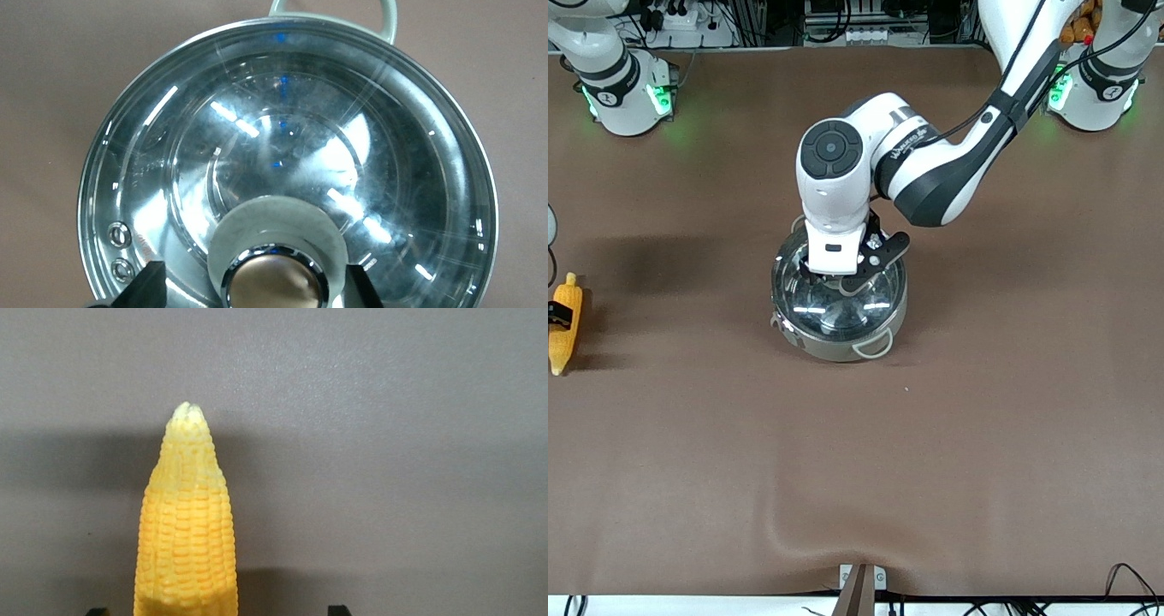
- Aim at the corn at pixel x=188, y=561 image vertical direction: up
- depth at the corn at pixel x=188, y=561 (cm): 15
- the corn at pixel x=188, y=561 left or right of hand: left
